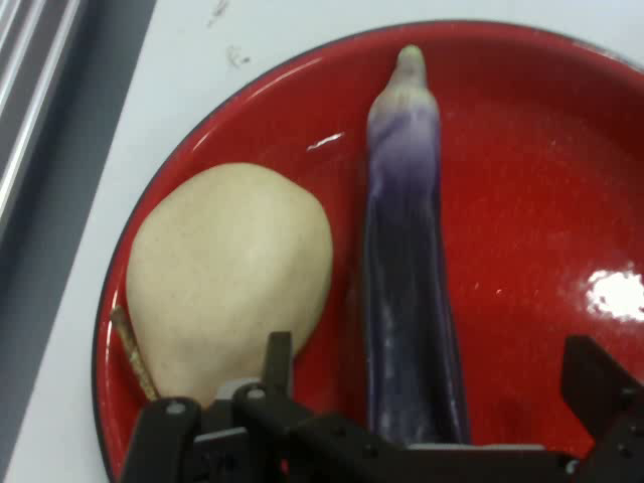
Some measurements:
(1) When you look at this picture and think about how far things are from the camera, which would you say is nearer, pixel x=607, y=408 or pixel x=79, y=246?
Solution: Pixel x=607, y=408.
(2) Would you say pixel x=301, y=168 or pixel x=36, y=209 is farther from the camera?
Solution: Pixel x=36, y=209.
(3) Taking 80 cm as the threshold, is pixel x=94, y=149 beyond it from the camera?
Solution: No.
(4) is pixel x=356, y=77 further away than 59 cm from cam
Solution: No.
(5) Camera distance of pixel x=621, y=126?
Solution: ~23.0 cm.
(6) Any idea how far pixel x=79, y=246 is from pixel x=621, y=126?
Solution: ~24.1 cm.
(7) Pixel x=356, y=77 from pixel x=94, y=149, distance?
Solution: ~14.8 cm.
